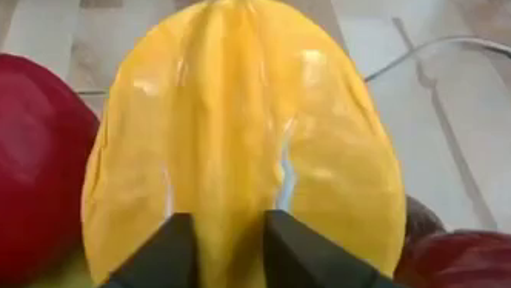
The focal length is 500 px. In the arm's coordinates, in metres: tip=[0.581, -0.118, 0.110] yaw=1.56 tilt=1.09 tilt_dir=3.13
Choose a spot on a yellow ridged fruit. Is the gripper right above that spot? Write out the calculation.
Yellow ridged fruit: at (240, 157)
Spot straight below the gripper: (232, 233)
Offset right in the image ≈ 0.000 m
Offset up in the image ≈ 0.005 m
Image right, in the arm's axes = (cos(yaw), sin(yaw)) = (cos(1.56), sin(1.56)) = (0.011, 1.000)
Image up, in the arm's axes = (-sin(yaw), cos(yaw)) = (-1.000, 0.011)
Move = offset right * image right + offset up * image up = 0.000 * (0.011, 1.000) + 0.005 * (-1.000, 0.011) = (-0.005, 0.000) m
Goal = tip + move = (0.581, -0.118) + (-0.005, 0.000) = (0.576, -0.118) m
Distance to move = sqrt((-0.005)^2 + 0.000^2) = 0.005 m
Lined up (within 0.02 m)? 0.005 < 0.02, so yes
